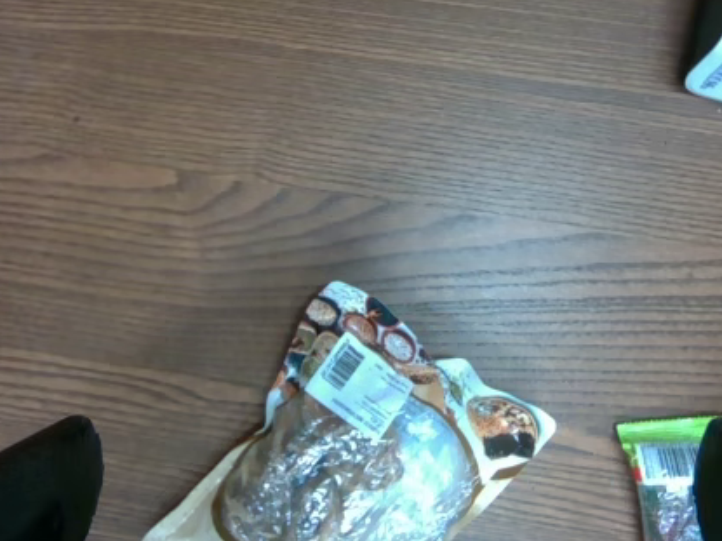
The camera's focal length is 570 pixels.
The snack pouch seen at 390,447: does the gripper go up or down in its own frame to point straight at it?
To aim directly at the snack pouch seen at 390,447, the end effector must shift, in its own frame, down.
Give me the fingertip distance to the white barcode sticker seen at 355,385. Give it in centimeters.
Estimated at 21.6 cm.
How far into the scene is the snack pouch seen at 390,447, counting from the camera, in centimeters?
That's 30.1 cm.
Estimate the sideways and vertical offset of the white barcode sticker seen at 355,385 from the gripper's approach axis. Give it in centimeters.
Go 2.0 cm to the left and 12.8 cm down.
